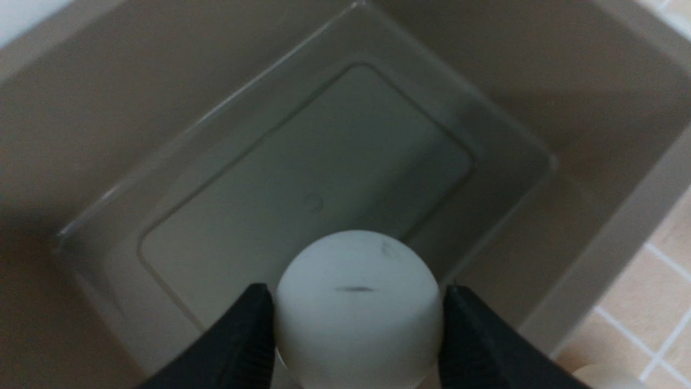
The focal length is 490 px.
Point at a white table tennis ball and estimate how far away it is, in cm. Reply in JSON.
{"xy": [358, 327], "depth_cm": 10.1}
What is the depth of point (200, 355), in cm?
8.4
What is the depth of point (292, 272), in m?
0.11
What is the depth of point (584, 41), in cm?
23.1
